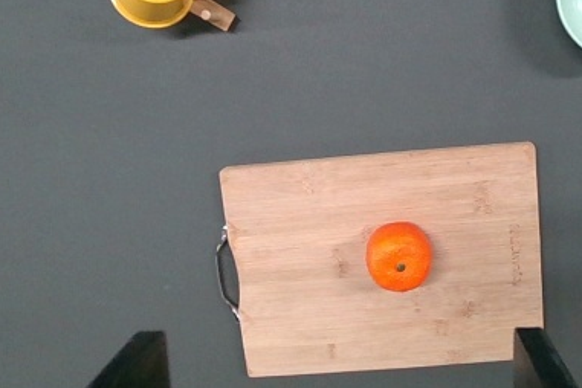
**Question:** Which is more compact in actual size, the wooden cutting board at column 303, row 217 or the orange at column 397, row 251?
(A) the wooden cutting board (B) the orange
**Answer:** B

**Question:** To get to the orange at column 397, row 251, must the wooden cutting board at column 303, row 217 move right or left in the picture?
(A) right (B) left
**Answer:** A

